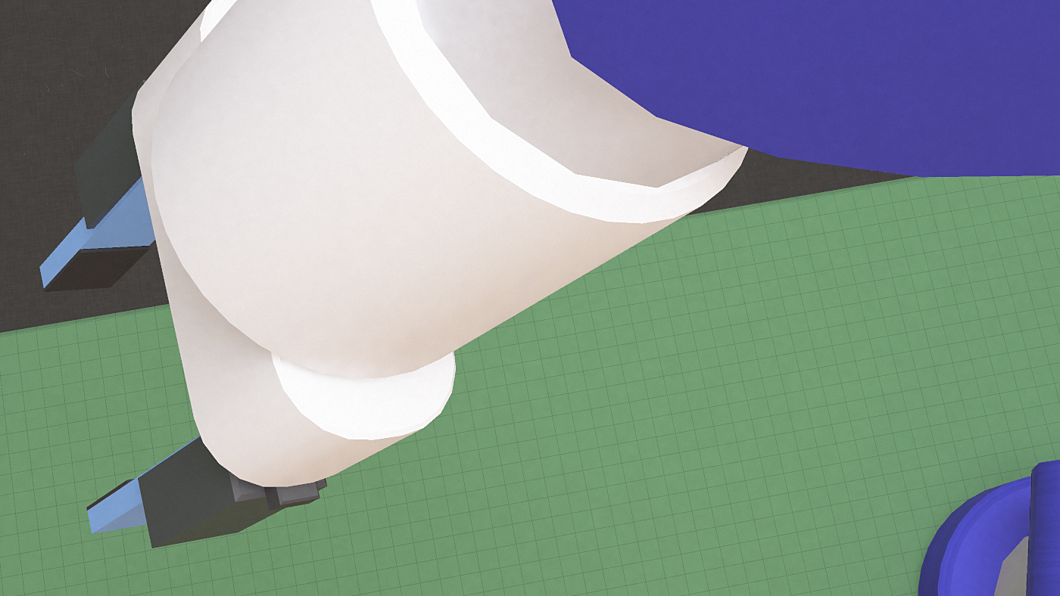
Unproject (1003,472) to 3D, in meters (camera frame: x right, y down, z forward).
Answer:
(0.207, 0.076, 0.644)

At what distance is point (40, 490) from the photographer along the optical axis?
0.62m

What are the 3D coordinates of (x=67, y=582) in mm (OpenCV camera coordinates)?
(-194, 119, 616)

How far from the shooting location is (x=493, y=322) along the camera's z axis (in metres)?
0.24

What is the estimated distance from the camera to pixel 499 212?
0.647 ft

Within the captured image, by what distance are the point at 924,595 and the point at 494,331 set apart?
0.21 m

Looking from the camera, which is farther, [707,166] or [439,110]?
[707,166]

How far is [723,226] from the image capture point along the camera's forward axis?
66.5 centimetres

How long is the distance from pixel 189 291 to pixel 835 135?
0.14 meters

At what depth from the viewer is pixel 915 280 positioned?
26.11 inches

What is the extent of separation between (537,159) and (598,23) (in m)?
0.04

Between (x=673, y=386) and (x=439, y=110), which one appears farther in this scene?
(x=673, y=386)

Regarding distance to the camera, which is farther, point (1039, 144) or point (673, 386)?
point (673, 386)

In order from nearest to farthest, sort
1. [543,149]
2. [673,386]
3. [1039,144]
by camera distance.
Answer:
[1039,144] < [543,149] < [673,386]

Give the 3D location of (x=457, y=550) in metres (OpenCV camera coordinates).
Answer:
(-0.031, 0.107, 0.626)

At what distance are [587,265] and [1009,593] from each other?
422mm

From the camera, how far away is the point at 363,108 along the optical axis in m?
0.20

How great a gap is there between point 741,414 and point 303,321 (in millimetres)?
433

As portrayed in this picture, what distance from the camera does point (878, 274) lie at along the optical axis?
66.3 cm

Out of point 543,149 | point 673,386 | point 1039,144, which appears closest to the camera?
point 1039,144

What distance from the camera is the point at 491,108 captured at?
7.39 inches

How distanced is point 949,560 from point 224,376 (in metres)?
0.41

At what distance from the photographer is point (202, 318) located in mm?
271
